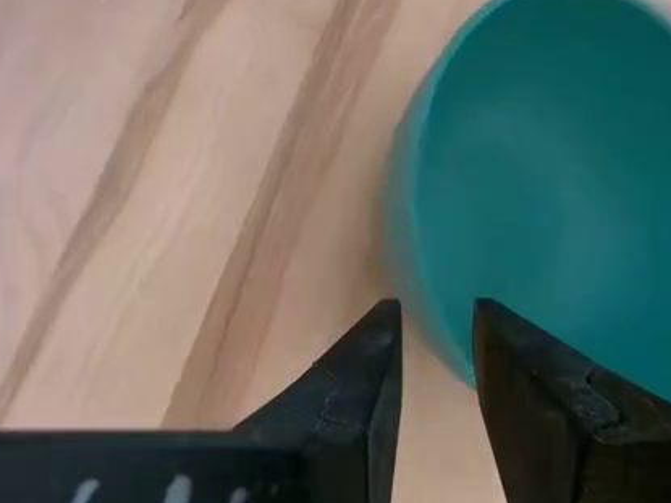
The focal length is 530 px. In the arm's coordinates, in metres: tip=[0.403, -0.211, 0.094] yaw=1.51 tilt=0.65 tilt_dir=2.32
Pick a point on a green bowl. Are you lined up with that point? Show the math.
Green bowl: pixel (573, 199)
Spot straight below the gripper: (306, 315)
Offset right in the image ≈ 0.112 m
Offset up in the image ≈ 0.048 m
Image right, in the arm's axes = (cos(yaw), sin(yaw)) = (cos(1.51), sin(1.51)) = (0.061, 0.998)
Image up, in the arm's axes = (-sin(yaw), cos(yaw)) = (-0.998, 0.061)
Move = offset right × image right + offset up × image up = 0.112 × (0.061, 0.998) + 0.048 × (-0.998, 0.061) = (-0.041, 0.115) m
Goal = tip + move = (0.403, -0.211) + (-0.041, 0.115) = (0.362, -0.096) m
Length of the move = √((-0.041)² + 0.115²) = 0.122 m
Lined up (within 0.02 m)? 0.122 ≥ 0.02, so no
